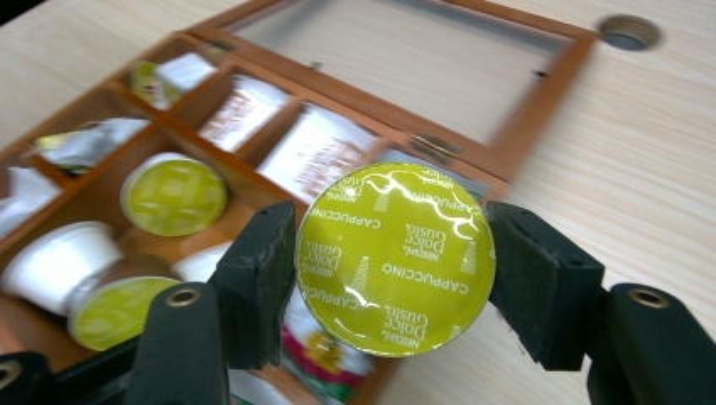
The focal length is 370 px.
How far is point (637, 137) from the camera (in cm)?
24.7
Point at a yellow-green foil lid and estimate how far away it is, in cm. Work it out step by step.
Pixel: (395, 248)
Edges: (296, 260), (493, 260)
Size in the image = 493 - 296 = 197 px
Real size ~ 4.5 cm
Distance from the camera = focal length * real size / size in the image = 370 * 4.5 / 197 = 8.5 cm
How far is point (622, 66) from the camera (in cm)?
28.2
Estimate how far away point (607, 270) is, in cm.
20.3
